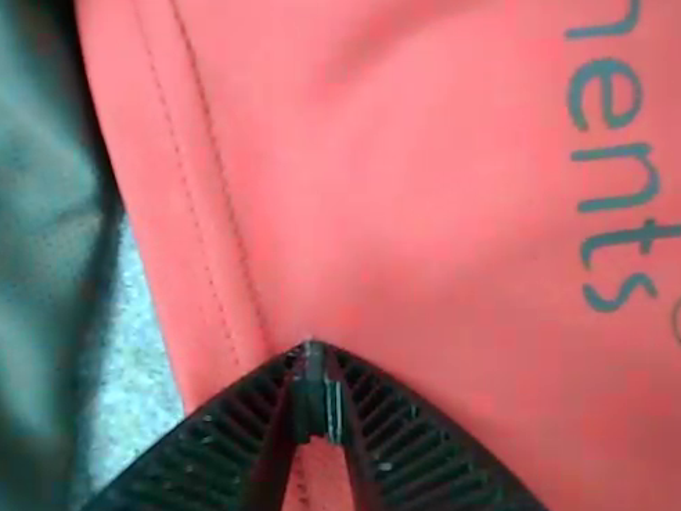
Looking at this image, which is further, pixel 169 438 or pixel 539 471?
pixel 539 471

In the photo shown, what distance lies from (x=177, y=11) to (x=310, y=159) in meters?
0.033

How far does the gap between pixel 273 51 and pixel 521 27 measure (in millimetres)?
43

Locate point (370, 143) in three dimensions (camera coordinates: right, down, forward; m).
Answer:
(0.005, -0.020, 0.111)

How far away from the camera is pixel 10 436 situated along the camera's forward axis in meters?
0.115

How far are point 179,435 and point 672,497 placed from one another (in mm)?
92

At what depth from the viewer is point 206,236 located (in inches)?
4.41

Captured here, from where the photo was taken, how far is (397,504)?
0.084 metres

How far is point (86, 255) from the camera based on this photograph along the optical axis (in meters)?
0.116

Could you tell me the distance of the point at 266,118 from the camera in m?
0.110

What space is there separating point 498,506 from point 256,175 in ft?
0.217

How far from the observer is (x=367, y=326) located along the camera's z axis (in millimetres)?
117

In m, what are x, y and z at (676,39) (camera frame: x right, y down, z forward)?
(0.058, -0.038, 0.110)

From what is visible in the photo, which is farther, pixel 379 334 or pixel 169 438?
pixel 379 334

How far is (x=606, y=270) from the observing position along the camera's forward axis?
4.49 inches

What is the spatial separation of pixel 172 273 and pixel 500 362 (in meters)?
0.062

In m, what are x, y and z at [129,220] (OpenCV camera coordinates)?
(-0.040, -0.007, 0.119)

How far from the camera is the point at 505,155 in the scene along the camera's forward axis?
0.364ft

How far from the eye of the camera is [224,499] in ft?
0.279

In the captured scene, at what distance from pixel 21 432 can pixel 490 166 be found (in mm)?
98
